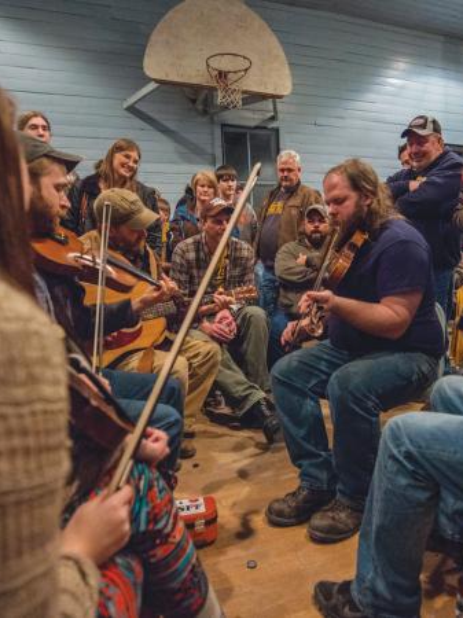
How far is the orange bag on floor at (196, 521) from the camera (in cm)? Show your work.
Edge pixels: (200, 495), (200, 548)
True size ≈ 22.2 cm
Apparent size = 548 − 495 = 53 px
Focal length ≈ 530 px
Distance from the camera = focal length × true size ÷ apparent size = 530 × 22.2 ÷ 53 = 222.0 cm
